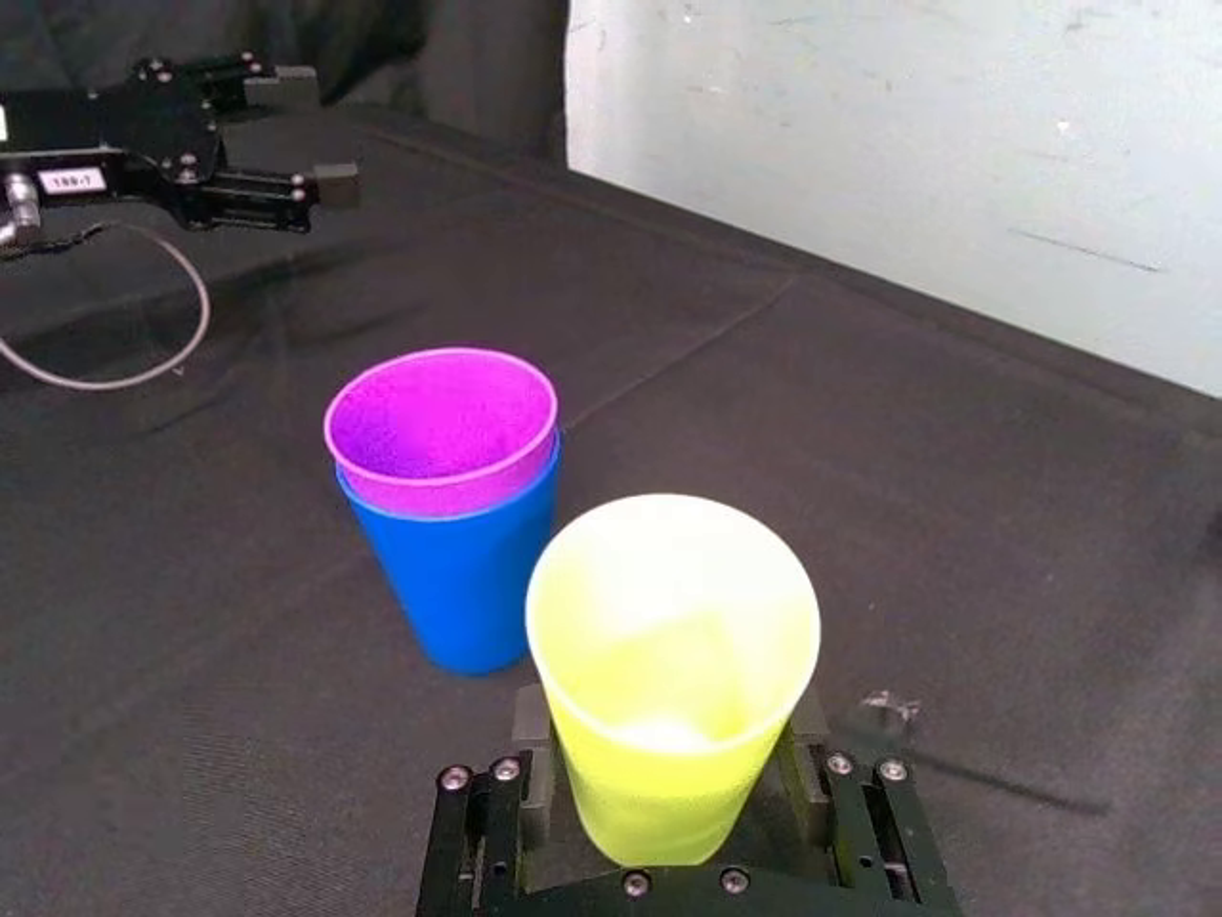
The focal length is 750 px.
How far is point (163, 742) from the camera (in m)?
0.235
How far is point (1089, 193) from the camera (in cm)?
60.3
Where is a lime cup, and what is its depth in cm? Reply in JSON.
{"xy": [669, 660], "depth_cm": 18.6}
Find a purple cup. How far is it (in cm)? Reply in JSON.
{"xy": [443, 421], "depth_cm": 24.1}
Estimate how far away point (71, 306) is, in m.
0.447
